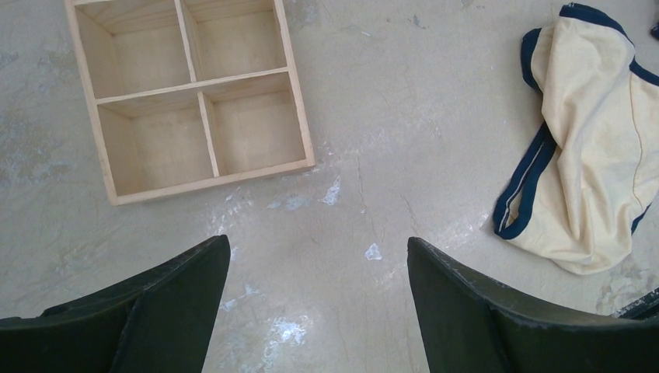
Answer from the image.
Which of the image's two halves, right or left, should you print if you want the part of the cream cloth @ (580, 193) out of the print?
Left
To find the wooden tray @ (184, 97) in a copy of this photo rotated 180 degrees, should you look on the right or left?
Right
